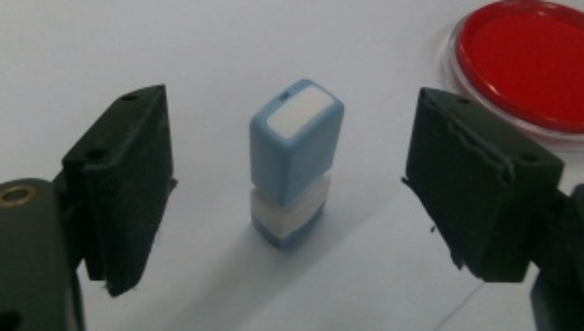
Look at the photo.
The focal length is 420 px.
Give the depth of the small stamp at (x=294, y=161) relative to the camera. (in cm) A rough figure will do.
10 centimeters

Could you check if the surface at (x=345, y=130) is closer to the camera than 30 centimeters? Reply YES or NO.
YES

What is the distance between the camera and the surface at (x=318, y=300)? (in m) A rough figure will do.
0.13 meters

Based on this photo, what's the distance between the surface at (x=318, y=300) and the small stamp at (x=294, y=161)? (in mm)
54 millimeters

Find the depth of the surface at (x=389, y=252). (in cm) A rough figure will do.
15 centimeters

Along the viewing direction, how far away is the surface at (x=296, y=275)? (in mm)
139 millimeters

